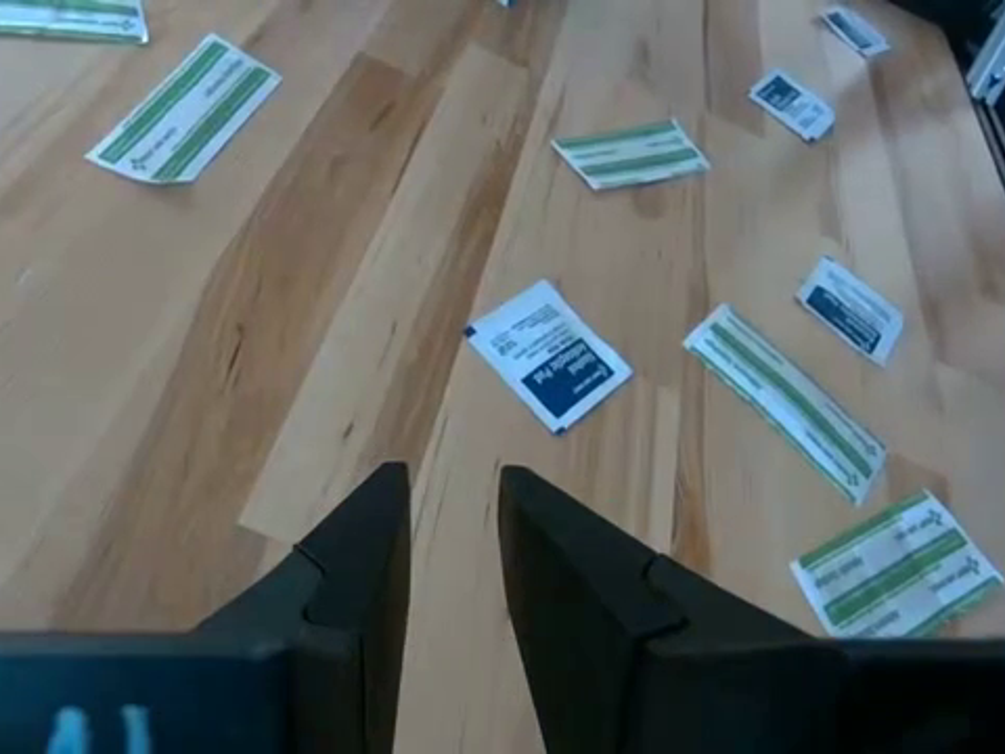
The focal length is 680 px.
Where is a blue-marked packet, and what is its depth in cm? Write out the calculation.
Location: (560, 367)
Endpoints: (503, 306), (596, 405)
Apparent size = √((596 - 503)² + (405 - 306)²) = 136 px
Physical size ≈ 5.0 cm
Distance = focal length × physical size / apparent size = 680 × 5.0 / 136 = 25.0 cm
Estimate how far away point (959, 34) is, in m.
0.562
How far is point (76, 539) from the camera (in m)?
0.172
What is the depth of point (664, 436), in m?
0.247
